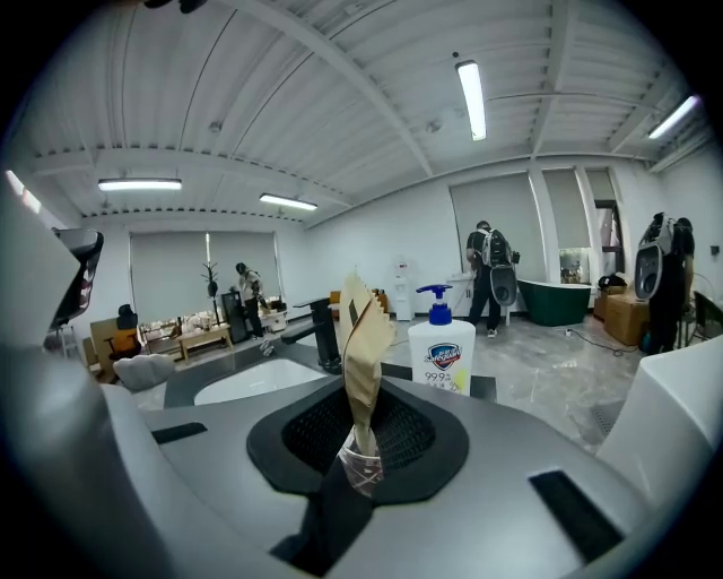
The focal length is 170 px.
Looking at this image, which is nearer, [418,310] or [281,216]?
[418,310]

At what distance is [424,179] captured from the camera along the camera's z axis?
2800 millimetres

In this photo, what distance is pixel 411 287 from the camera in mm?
3563

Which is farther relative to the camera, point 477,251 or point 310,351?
point 477,251

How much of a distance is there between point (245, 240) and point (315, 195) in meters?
2.25

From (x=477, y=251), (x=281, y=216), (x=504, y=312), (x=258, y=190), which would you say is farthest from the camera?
(x=281, y=216)

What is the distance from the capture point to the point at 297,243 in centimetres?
477.4

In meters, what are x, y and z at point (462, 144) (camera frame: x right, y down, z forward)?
(1.595, -2.346, 1.979)

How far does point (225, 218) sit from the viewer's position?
3.18m

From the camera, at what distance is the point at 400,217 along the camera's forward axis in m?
3.44

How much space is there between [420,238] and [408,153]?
5.263ft

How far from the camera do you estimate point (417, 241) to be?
334.1 cm

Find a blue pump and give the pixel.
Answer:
[440, 312]

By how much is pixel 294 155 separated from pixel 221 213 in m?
2.49

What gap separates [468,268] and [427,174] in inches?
75.39

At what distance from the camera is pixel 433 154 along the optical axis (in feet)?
7.57

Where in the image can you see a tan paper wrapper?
(362, 345)

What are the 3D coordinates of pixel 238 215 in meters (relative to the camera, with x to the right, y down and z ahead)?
(-3.015, -1.848, 3.419)

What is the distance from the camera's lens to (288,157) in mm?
2045
